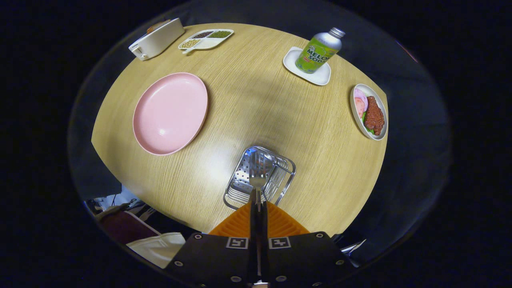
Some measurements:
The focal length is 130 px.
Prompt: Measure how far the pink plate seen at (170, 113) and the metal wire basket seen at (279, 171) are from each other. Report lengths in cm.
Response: 28.3

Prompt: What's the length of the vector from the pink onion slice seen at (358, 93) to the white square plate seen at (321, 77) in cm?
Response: 12.6

